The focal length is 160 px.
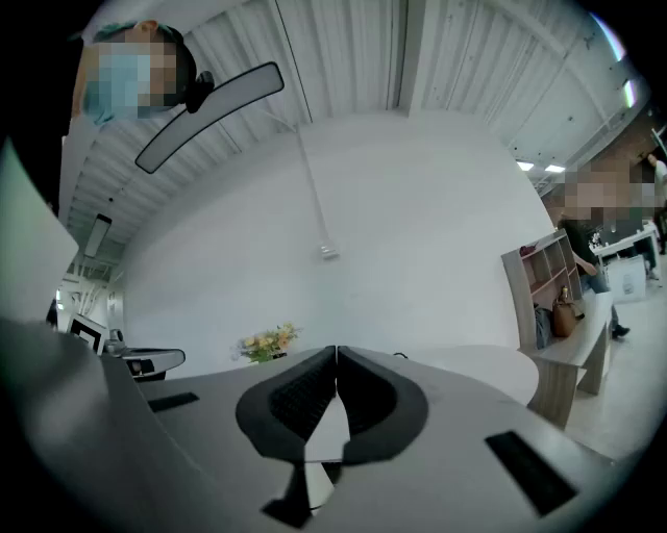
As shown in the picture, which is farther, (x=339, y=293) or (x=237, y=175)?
(x=237, y=175)

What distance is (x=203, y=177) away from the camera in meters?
1.242

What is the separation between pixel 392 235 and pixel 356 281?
1.055ft

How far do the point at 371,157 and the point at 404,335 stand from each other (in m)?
1.153

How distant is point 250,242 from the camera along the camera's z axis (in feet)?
3.121

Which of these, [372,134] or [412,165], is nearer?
[412,165]

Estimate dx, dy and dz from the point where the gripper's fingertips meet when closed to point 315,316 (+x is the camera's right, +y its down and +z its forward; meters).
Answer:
(-0.089, 0.211, 0.688)

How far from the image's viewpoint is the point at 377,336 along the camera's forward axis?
2.387 ft

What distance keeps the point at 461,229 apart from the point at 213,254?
1.661m

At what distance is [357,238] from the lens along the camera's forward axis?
850 millimetres

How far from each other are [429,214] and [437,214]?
1.94 inches

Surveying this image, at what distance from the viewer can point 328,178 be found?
3.184ft

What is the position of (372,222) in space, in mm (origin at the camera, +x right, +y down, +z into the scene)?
(221, -252, 859)

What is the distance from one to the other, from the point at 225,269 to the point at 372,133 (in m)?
1.516

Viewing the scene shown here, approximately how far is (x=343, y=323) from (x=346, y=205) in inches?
26.38

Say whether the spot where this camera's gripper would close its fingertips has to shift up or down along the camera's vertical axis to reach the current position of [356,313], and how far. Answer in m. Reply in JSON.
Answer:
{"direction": "down", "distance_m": 0.186}

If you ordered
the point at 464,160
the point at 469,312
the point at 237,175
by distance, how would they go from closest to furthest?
the point at 469,312 < the point at 464,160 < the point at 237,175

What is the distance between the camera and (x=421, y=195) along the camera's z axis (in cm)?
85.3

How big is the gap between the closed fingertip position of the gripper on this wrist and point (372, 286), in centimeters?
71.1

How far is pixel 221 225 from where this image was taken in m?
1.030

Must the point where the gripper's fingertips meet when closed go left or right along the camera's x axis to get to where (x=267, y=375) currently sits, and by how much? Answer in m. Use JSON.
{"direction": "left", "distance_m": 0.025}

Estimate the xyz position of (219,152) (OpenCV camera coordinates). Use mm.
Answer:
(-1126, -1128, 1137)

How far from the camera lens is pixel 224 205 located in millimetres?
1073

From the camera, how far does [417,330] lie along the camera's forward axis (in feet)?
2.308

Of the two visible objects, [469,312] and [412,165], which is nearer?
[469,312]

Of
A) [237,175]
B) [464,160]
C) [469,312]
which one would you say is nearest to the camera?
[469,312]

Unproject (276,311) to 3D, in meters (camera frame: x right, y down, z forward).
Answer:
(-0.318, 0.253, 0.830)
